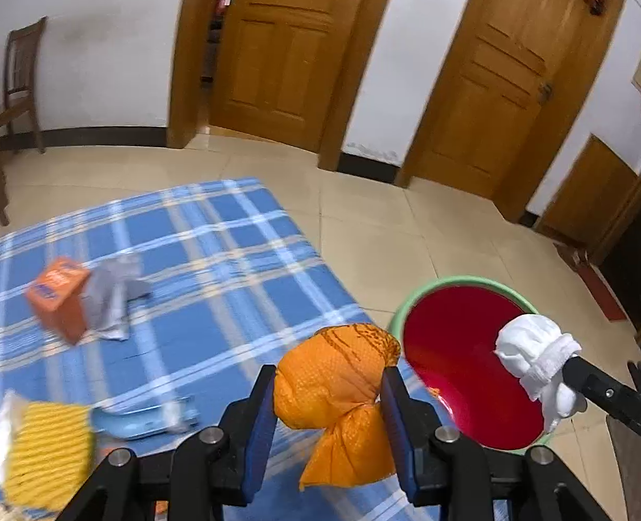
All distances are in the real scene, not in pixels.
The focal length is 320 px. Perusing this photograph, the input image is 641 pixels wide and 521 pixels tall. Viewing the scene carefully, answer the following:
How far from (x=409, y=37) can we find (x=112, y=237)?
5.166 feet

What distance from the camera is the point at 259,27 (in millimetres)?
1489

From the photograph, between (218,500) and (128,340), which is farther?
(128,340)

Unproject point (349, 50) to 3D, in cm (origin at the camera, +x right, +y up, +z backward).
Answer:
(13.6, 109.4, -140.7)

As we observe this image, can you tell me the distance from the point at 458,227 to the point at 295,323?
162.3cm

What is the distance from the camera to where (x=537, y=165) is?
170.6 centimetres

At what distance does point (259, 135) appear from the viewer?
6.287 ft

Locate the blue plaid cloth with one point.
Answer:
(213, 270)

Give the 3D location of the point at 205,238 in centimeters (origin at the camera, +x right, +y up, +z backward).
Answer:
(-11.8, 2.4, -31.6)

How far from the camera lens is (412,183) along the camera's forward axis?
6.324 ft

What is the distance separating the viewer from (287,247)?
333 millimetres

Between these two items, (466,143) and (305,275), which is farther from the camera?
(466,143)

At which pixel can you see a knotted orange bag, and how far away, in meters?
[338,390], 0.104 meters

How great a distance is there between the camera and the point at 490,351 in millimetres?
431

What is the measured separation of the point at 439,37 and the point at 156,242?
1627mm

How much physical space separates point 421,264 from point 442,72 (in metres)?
1.016

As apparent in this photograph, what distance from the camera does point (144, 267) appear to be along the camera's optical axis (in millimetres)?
269

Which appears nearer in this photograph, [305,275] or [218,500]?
[218,500]

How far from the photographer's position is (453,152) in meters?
1.895
